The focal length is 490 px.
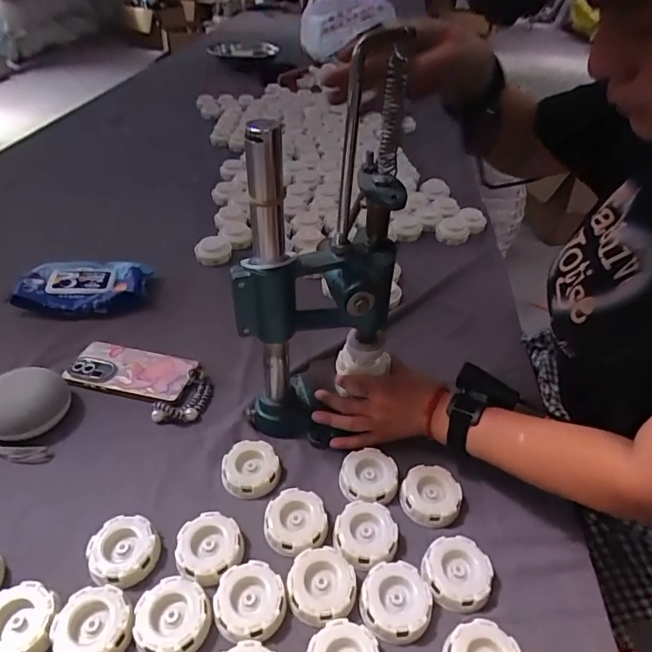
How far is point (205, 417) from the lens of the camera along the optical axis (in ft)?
2.036

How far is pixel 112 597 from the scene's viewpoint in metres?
0.434

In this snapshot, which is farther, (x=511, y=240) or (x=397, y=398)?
(x=511, y=240)

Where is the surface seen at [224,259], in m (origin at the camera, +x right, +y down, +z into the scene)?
(-0.183, -0.120, 0.877)

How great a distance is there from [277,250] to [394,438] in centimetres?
25.8

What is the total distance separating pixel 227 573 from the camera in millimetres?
449

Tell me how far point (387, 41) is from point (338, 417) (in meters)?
0.379

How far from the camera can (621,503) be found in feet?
1.398

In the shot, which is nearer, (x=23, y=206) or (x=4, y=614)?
(x=4, y=614)

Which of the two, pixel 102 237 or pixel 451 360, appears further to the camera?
pixel 102 237

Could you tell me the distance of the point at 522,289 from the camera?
1.971 meters

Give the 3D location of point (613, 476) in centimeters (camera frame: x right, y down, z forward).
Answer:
(25.0, 13.1, 42.3)

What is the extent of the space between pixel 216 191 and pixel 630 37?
2.705ft

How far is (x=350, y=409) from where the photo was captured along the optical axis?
55.9 cm

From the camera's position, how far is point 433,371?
69.9cm

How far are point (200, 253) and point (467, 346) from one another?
477mm

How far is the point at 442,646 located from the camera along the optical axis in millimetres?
421

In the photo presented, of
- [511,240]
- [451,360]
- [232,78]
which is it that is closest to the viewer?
[451,360]

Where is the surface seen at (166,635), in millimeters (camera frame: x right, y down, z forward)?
(-133, 259, 406)

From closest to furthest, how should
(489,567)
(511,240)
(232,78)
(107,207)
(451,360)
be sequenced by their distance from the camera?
(489,567) → (451,360) → (107,207) → (232,78) → (511,240)

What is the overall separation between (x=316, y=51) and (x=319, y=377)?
1.632m

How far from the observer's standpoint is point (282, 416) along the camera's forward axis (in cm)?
57.5

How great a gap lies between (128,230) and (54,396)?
927 mm
